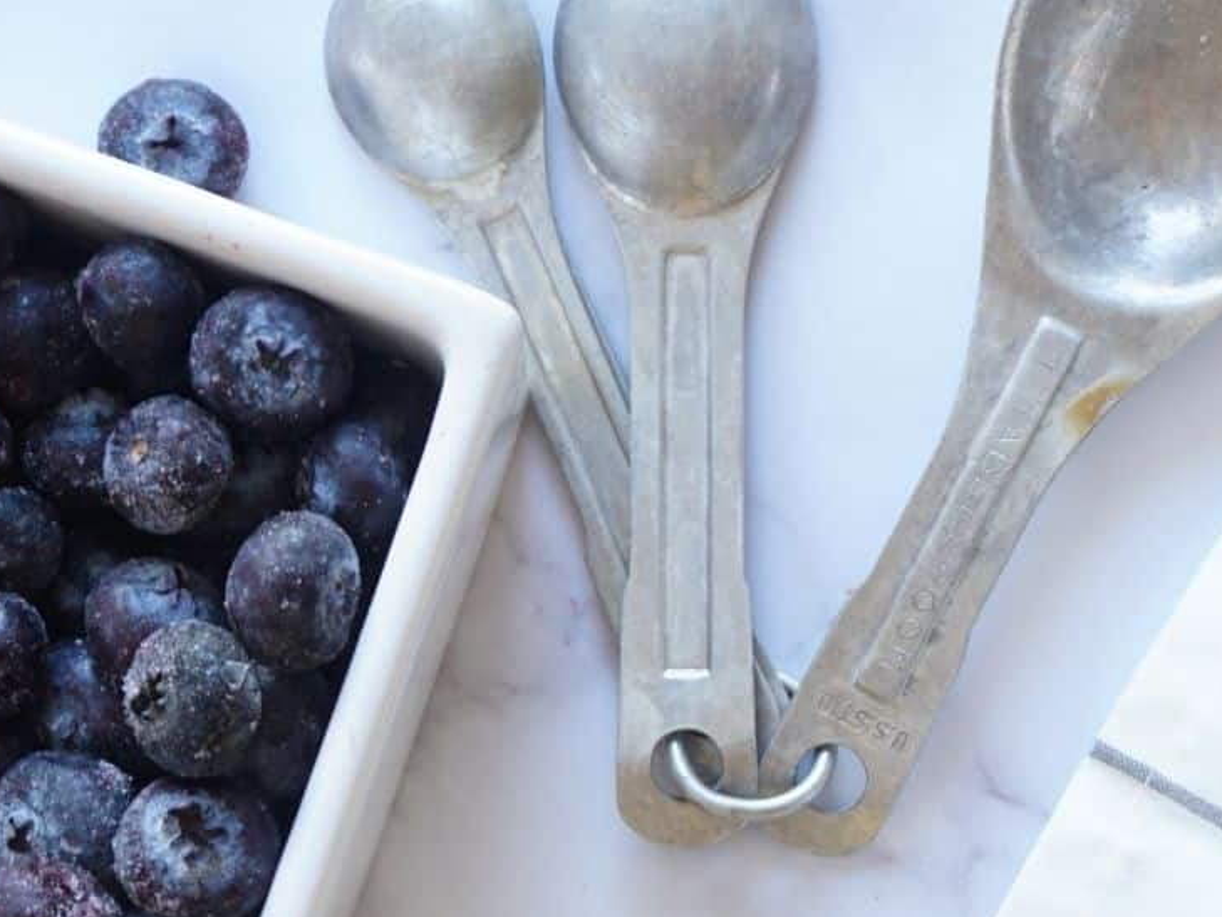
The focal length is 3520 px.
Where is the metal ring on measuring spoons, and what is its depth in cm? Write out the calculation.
Location: (750, 802)
Endpoints: (673, 775), (823, 790)
Apparent size = √((823 − 673)² + (790 − 775)²) = 151 px
Physical size ≈ 1.6 cm
Distance from the camera = focal length × physical size / apparent size = 3520 × 1.6 / 151 = 37.3 cm
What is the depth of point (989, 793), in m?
0.37
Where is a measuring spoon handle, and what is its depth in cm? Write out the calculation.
Location: (686, 513)
Endpoints: (679, 840), (693, 220)
Apparent size = √((693 − 679)² + (840 − 220)²) = 620 px
Physical size ≈ 6.4 cm
Distance from the camera = focal length × physical size / apparent size = 3520 × 6.4 / 620 = 36.3 cm
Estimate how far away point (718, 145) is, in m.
0.36
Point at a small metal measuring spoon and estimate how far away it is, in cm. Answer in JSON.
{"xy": [1122, 212], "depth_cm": 35.9}
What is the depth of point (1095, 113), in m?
0.36
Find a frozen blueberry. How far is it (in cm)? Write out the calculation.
Location: (294, 592)
Endpoints: (289, 671), (300, 513)
Apparent size = √((300 − 289)² + (671 − 513)²) = 158 px
Physical size ≈ 1.5 cm
Distance from the camera = focal length × physical size / apparent size = 3520 × 1.5 / 158 = 33.4 cm
